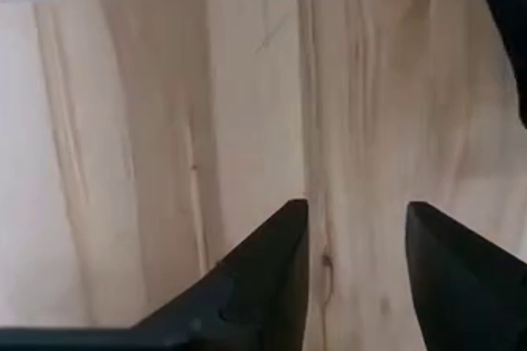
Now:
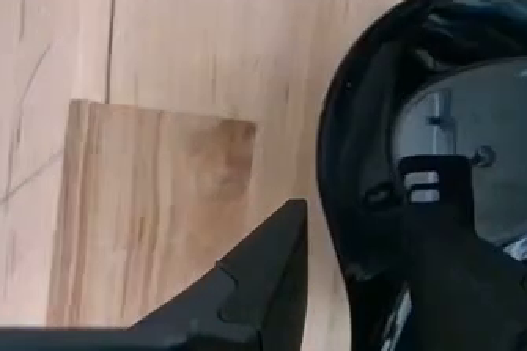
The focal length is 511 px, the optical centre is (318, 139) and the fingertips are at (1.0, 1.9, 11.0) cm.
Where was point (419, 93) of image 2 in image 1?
out of view
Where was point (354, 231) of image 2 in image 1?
[519, 30]
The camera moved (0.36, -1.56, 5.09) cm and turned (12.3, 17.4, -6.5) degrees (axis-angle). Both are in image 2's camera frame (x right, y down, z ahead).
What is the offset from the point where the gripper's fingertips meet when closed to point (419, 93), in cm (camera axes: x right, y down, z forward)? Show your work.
In image 1: out of view, so can't triangulate
Depth by eye ≈ 10.6 cm
Right of the camera = (x − centre x) × depth ÷ focal length = (419 − 318) × 10.6 ÷ 511 = 2.1 cm
Down from the camera = (y − centre y) × depth ÷ focal length = (93 − 139) × 10.6 ÷ 511 = -1.0 cm
Offset = (right, down, depth) − fingertips = (2.1, -1.0, 10.6) − (1.0, 1.9, 11.0) = (1.1, -2.9, -0.4) cm
Between the fingers? no
